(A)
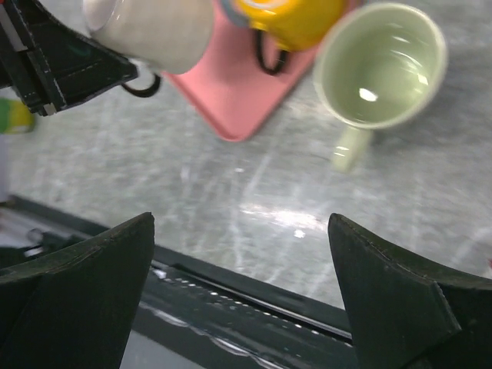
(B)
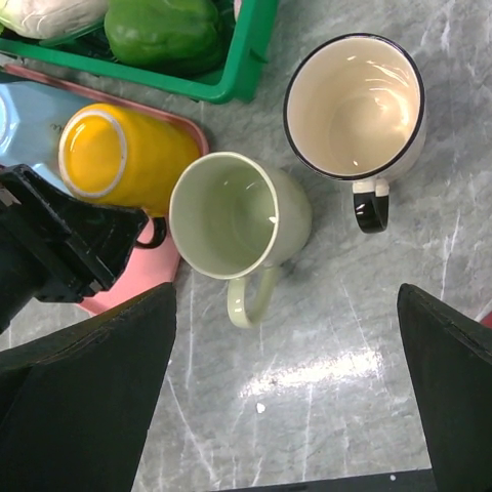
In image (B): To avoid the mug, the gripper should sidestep left.
